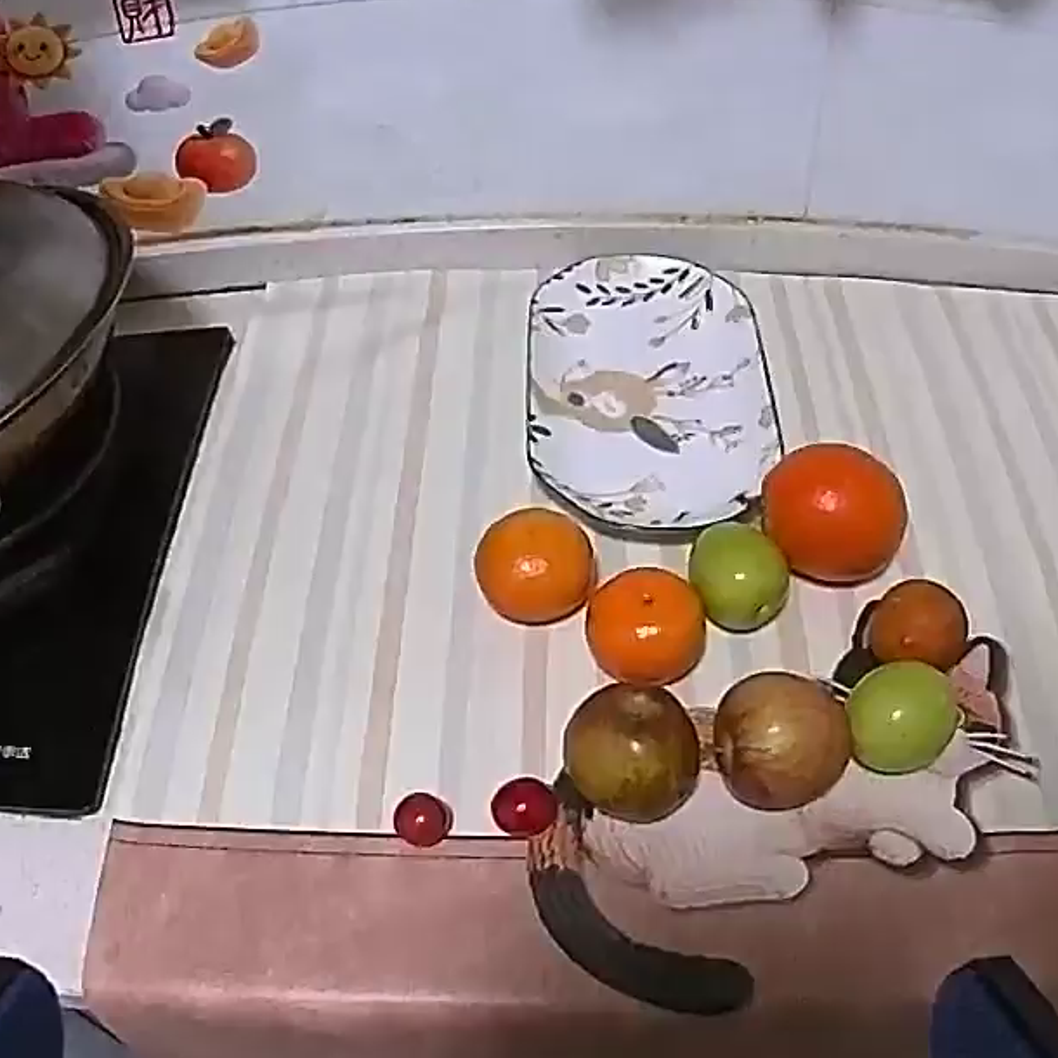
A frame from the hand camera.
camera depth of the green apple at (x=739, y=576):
557 mm
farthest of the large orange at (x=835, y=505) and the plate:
the plate
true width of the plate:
161 mm
